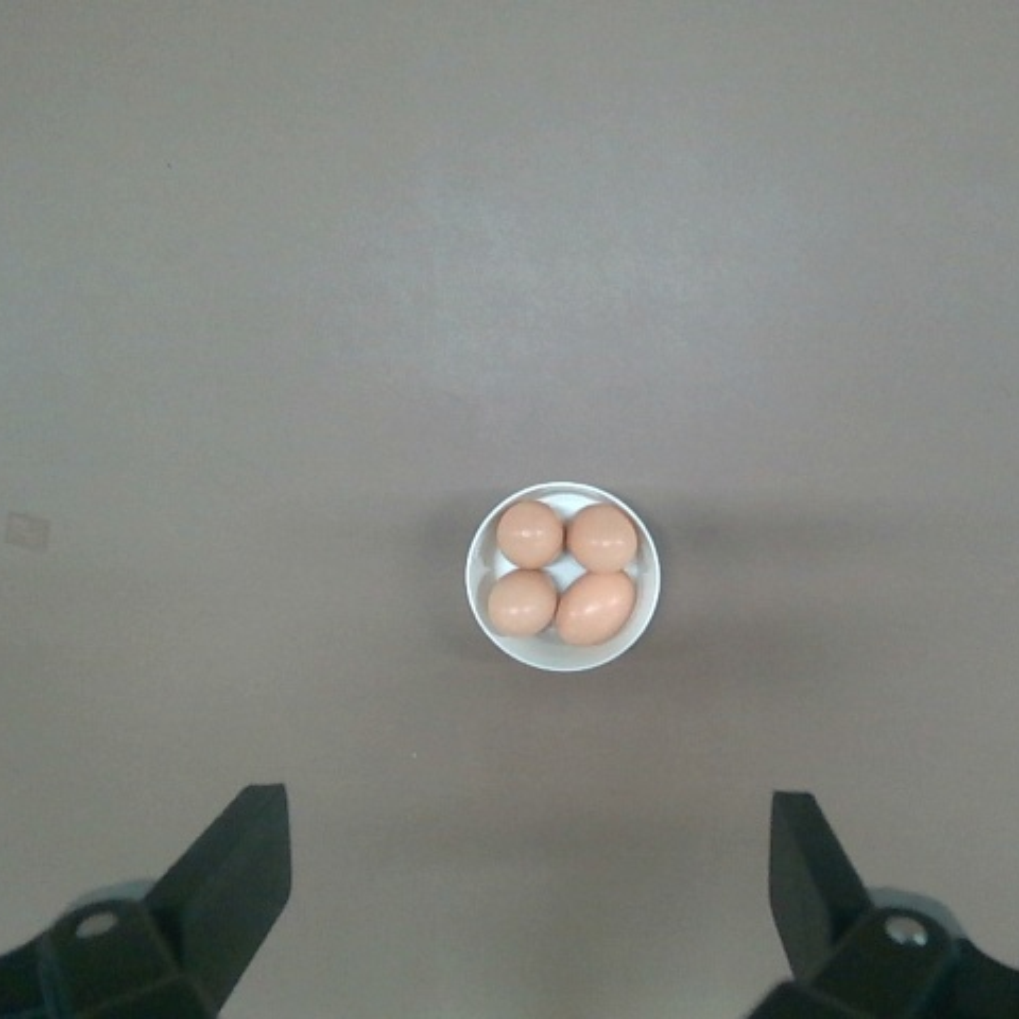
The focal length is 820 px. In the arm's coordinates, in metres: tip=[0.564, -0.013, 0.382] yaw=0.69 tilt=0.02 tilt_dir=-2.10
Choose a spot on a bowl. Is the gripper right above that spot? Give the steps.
Bowl: pixel (546, 652)
Where the gripper would land: (580, 542)
Offset right in the picture ≈ -0.022 m
Offset up in the picture ≈ -0.071 m
Picture right, in the arm's axes = (cos(yaw), sin(yaw)) = (cos(0.69), sin(0.69)) = (0.771, 0.637)
Picture up, in the arm's axes = (-sin(yaw), cos(yaw)) = (-0.637, 0.771)
Move = offset right * picture right + offset up * picture up = -0.022 * (0.771, 0.637) + (-0.071) * (-0.637, 0.771) = (0.028, -0.069) m
Goal = tip + move = (0.564, -0.013) + (0.028, -0.069) = (0.592, -0.082) m
Length of the move = sqrt(0.028^2 + (-0.069)^2) = 0.074 m
Lined up (within 0.02 m)? 0.074 >= 0.02, so no
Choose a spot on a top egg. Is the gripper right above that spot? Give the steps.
Top egg: pixel (527, 529)
Where the gripper would land: (580, 542)
Offset right in the picture ≈ -0.031 m
Offset up in the picture ≈ 0.009 m
Picture right, in the arm's axes = (cos(yaw), sin(yaw)) = (cos(0.69), sin(0.69)) = (0.771, 0.637)
Picture up, in the arm's axes = (-sin(yaw), cos(yaw)) = (-0.637, 0.771)
Move = offset right * picture right + offset up * picture up = -0.031 * (0.771, 0.637) + 0.009 * (-0.637, 0.771) = (-0.030, -0.013) m
Goal = tip + move = (0.564, -0.013) + (-0.030, -0.013) = (0.534, -0.026) m
Length of the move = sqrt((-0.030)^2 + (-0.013)^2) = 0.033 m
Lined up (within 0.02 m)? 0.033 >= 0.02, so no
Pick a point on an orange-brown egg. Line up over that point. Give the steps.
Orange-brown egg: pixel (523, 603)
Where the gripper would land: (580, 542)
Offset right in the picture ≈ -0.035 m
Offset up in the picture ≈ -0.036 m
Picture right, in the arm's axes = (cos(yaw), sin(yaw)) = (cos(0.69), sin(0.69)) = (0.771, 0.637)
Picture up, in the arm's axes = (-sin(yaw), cos(yaw)) = (-0.637, 0.771)
Move = offset right * picture right + offset up * picture up = -0.035 * (0.771, 0.637) + (-0.036) * (-0.637, 0.771) = (-0.004, -0.050) m
Goal = tip + move = (0.564, -0.013) + (-0.004, -0.050) = (0.560, -0.063) m
Length of the move = sqrt((-0.004)^2 + (-0.050)^2) = 0.050 m
Lined up to begin with (within 0.02 m)? 0.050 >= 0.02, so no
